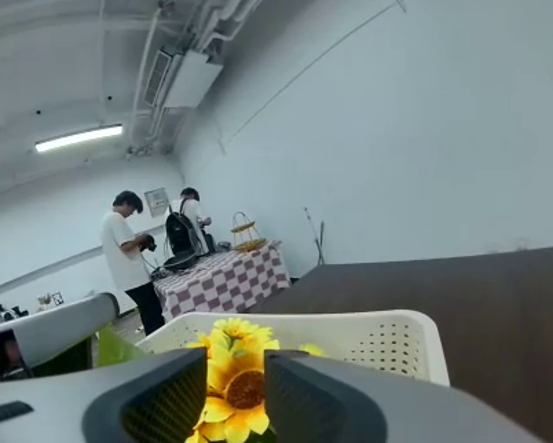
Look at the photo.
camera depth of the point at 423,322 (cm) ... 15
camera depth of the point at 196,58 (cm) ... 174
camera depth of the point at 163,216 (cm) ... 356
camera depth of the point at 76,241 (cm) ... 246
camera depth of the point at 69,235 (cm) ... 239
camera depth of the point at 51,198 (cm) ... 224
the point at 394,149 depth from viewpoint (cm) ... 140
